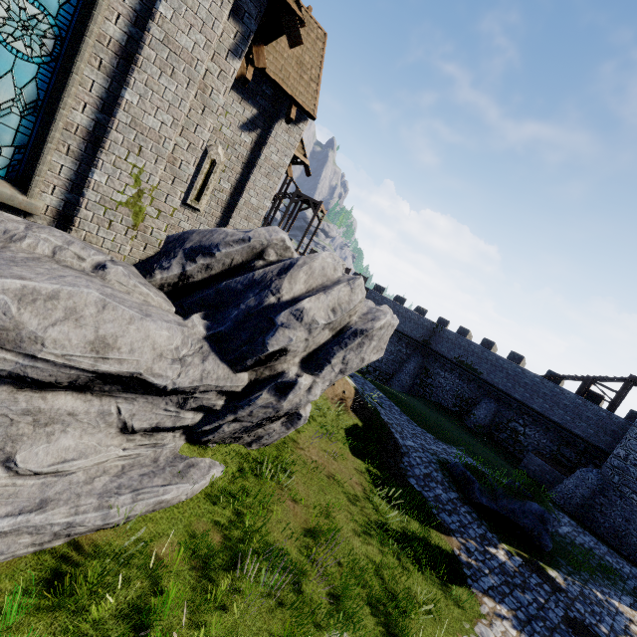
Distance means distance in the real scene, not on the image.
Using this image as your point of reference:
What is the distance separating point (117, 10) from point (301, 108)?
544 cm

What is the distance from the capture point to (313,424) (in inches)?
472

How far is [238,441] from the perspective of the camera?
8344 mm

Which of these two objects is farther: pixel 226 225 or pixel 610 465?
pixel 610 465

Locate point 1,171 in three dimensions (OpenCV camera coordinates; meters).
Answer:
(-5.32, -2.46, 5.35)

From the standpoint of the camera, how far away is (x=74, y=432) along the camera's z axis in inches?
194

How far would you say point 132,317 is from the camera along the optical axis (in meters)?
4.86

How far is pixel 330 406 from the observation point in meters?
13.4

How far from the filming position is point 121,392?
5211mm

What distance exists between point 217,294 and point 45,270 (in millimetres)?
2993

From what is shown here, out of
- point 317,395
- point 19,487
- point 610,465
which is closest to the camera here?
point 19,487

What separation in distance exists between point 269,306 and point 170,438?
3.47m

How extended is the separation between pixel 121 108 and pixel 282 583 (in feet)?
29.9

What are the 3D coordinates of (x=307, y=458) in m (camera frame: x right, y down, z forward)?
(-0.37, 4.47, 10.18)

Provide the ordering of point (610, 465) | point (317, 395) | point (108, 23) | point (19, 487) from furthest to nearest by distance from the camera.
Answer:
point (610, 465), point (317, 395), point (108, 23), point (19, 487)

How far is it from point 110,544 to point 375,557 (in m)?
6.36

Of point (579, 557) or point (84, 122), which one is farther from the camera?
point (579, 557)

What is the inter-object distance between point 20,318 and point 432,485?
1452 cm

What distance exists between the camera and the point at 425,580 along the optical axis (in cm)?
862

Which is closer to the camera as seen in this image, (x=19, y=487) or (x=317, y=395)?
(x=19, y=487)

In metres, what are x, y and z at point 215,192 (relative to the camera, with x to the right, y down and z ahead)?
(-3.18, -3.89, 9.84)

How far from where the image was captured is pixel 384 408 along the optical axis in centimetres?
1973

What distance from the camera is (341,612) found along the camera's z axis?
20.5 feet
